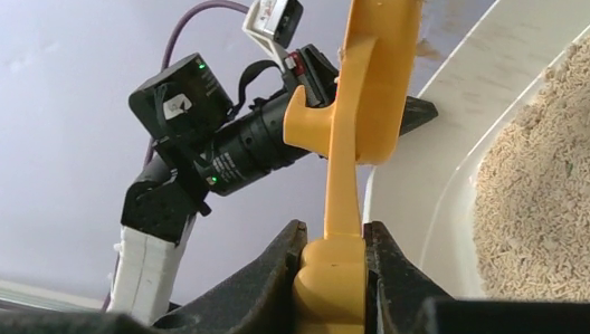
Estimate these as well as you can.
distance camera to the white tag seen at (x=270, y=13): 420 mm
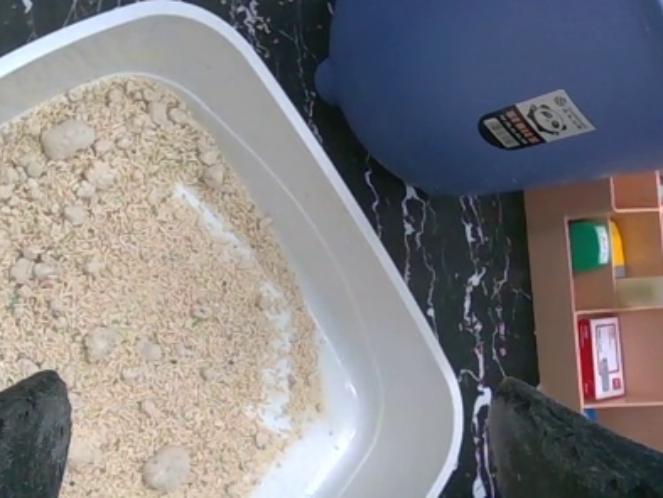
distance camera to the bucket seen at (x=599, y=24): 342 mm
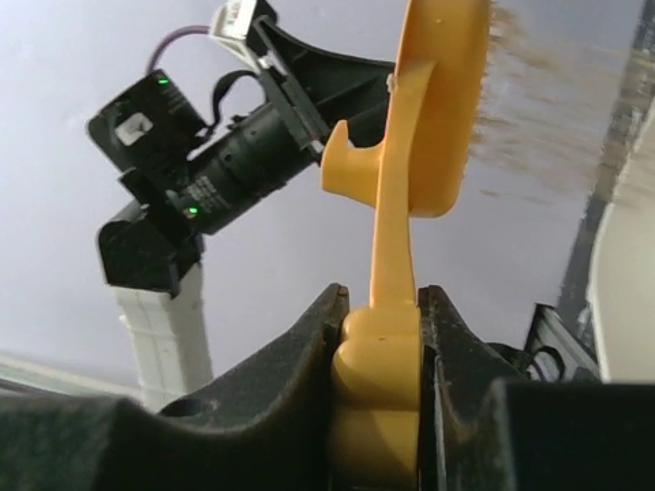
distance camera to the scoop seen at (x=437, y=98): 194 mm
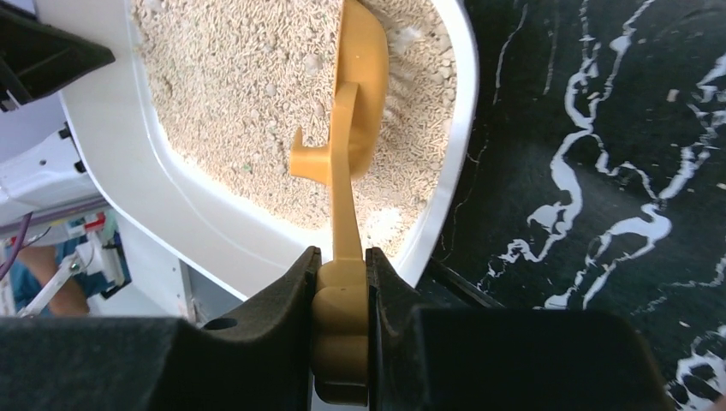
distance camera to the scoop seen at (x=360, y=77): 197 mm
